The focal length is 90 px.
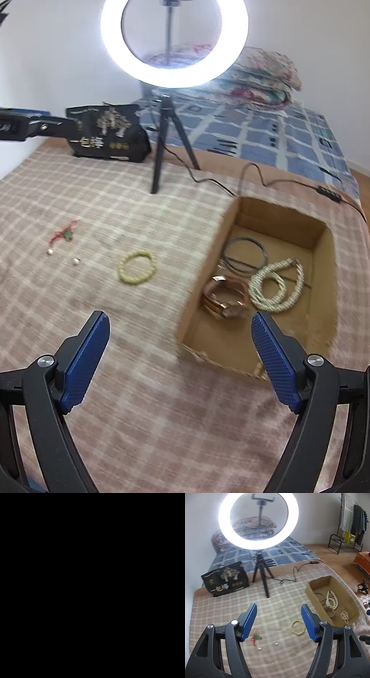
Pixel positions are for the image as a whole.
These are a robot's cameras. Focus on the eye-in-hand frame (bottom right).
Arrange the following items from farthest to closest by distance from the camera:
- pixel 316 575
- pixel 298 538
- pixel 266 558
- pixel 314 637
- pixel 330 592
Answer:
pixel 298 538 > pixel 266 558 > pixel 316 575 > pixel 330 592 > pixel 314 637

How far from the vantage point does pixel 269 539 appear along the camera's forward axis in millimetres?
277

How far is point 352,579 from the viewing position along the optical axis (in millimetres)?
920

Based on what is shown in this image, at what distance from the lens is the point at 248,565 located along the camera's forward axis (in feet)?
2.02

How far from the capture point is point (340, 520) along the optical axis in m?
1.04

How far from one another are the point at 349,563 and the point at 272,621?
1741 mm

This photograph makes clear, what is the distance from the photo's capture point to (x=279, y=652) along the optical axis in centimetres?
23.4

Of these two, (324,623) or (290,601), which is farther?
(290,601)

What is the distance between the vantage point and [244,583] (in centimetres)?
42.5

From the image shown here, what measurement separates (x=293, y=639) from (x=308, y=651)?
74 mm

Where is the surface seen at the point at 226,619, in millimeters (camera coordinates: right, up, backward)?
(-225, -152, -315)

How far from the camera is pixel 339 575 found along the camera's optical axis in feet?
3.25

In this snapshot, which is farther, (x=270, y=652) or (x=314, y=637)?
(x=270, y=652)

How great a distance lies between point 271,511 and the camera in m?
1.05

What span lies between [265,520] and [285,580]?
76.7 centimetres

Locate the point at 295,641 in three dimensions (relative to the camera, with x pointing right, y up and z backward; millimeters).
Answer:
(61, -201, -261)

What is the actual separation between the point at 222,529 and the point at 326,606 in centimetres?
49.7
